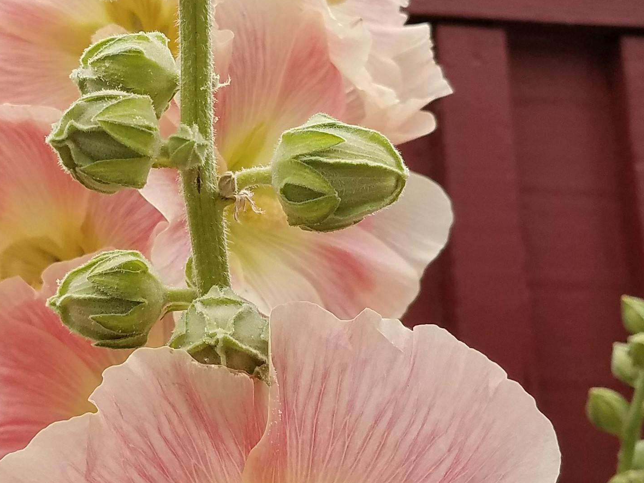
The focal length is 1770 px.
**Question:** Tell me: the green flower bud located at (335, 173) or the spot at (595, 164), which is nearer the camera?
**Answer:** green flower bud located at (335, 173)

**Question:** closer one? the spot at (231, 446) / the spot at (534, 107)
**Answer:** spot at (231, 446)

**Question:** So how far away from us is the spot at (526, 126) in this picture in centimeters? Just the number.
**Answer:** 80.3

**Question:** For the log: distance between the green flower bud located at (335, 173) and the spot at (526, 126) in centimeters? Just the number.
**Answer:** 52.3

